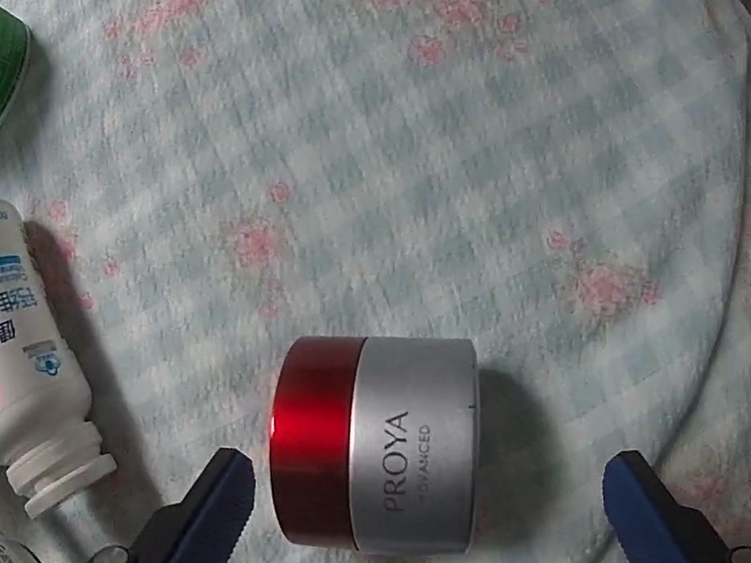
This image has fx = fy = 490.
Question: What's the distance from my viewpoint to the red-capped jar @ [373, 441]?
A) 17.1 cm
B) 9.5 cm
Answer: B

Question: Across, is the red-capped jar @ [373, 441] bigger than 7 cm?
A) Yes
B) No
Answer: B

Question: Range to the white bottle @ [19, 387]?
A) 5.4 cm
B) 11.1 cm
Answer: B

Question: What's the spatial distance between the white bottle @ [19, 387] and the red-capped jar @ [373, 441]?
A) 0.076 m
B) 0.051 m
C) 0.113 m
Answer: C

